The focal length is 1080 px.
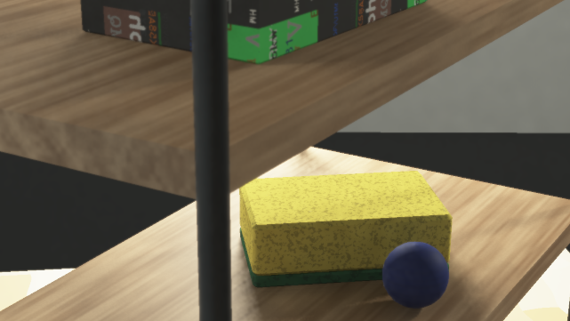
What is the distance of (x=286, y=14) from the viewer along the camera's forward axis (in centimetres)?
36.1

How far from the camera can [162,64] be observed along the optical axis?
1.162 feet

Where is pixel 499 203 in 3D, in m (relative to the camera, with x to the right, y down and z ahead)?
(0.125, 0.025, 0.631)

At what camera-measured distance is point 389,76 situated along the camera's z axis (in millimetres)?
358

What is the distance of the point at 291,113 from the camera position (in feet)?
1.005

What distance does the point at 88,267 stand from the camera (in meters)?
0.549

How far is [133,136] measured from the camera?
0.287 m

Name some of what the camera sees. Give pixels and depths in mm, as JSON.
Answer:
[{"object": "sponge", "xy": [336, 225], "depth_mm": 522}, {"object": "ball", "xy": [415, 275], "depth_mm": 493}]

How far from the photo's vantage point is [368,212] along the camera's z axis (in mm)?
532

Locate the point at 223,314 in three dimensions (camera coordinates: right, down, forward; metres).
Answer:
(-0.016, 0.041, 0.286)

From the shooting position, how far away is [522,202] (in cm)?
63.2
